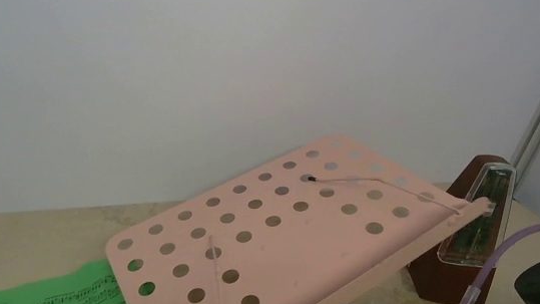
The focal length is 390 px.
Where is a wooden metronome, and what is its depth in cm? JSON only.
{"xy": [444, 272], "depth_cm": 51.9}
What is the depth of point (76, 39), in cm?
51.3
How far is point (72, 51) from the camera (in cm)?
52.0
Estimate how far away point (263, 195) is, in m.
0.524
